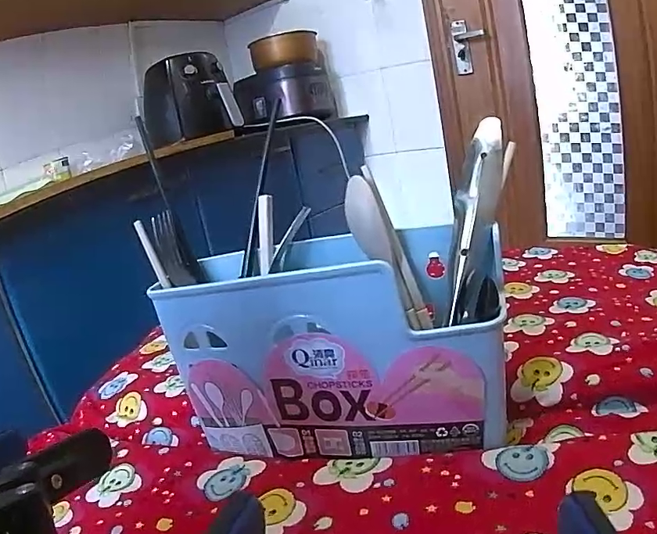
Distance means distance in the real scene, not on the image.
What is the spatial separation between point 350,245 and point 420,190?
1359mm

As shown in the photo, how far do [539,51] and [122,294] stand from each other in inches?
49.34

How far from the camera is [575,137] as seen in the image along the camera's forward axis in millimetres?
1258

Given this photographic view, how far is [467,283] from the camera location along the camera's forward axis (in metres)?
0.245

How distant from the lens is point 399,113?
5.013ft

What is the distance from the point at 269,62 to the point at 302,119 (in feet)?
0.867

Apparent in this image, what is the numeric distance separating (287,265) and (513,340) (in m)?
0.165

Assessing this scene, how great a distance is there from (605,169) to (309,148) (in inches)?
33.95

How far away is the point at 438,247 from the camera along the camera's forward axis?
0.862ft

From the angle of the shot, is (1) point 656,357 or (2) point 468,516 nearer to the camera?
(2) point 468,516

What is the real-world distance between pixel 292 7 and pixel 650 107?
4.023 ft

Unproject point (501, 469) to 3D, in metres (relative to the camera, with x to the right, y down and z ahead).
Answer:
(0.082, 0.095, 0.203)

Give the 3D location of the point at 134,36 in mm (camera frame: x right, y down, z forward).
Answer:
(-659, -792, 1382)

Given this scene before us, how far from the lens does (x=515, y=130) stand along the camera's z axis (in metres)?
1.337

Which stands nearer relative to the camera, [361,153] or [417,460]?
[417,460]

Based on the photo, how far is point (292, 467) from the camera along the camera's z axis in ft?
0.811

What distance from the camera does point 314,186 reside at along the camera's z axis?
1.384 m

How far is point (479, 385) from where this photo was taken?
21.8cm

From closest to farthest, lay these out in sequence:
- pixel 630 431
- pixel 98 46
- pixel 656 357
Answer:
pixel 630 431, pixel 656 357, pixel 98 46

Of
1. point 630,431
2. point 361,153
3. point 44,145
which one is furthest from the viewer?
point 361,153

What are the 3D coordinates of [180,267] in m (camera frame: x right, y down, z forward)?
(-0.093, -0.002, 0.294)

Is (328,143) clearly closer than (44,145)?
No

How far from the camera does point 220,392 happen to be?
0.849 ft
